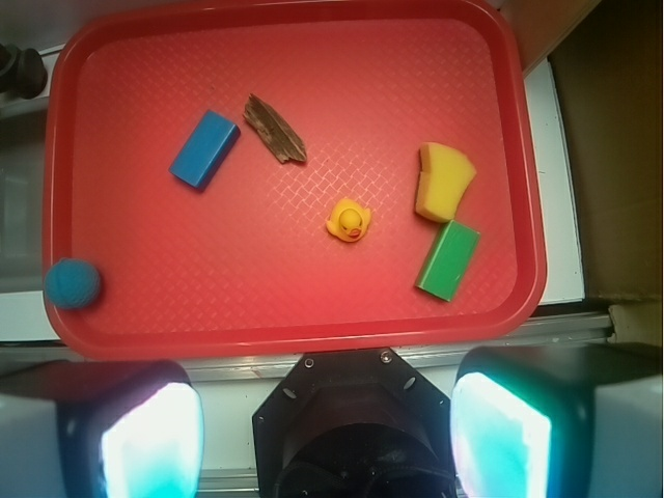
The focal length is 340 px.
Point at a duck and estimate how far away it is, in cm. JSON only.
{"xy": [350, 221], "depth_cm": 27.2}
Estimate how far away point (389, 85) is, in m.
0.29
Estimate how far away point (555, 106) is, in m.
0.29
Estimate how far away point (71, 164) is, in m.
0.29
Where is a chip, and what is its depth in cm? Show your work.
Location: (276, 130)
Edge pixels: (248, 100), (301, 163)
Span in the image = √((301 - 248)² + (163 - 100)²) = 82 px
Real span ≈ 7.0 cm
Depth = focal length · real span / span in the image = 340 · 7.0 / 82 = 29.0 cm
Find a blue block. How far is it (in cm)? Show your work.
Location: (204, 149)
Edge pixels: (183, 182), (225, 119)
Span in the image = √((225 - 183)² + (182 - 119)²) = 76 px
Real span ≈ 6.2 cm
Depth = focal length · real span / span in the image = 340 · 6.2 / 76 = 27.7 cm
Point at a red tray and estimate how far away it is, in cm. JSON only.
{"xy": [292, 336], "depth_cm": 26.8}
